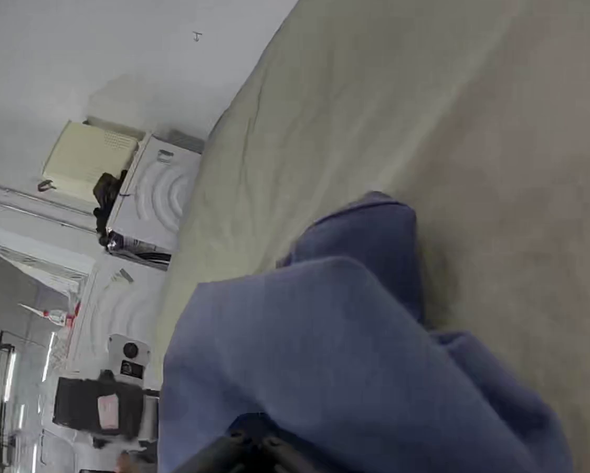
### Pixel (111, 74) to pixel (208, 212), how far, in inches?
45.9

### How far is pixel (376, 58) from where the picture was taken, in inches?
6.6

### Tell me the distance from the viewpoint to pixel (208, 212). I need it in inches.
22.0

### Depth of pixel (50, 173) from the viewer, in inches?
45.8

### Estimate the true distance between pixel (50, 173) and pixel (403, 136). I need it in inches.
65.6

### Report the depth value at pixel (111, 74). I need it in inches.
44.3

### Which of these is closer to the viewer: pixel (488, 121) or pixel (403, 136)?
pixel (488, 121)

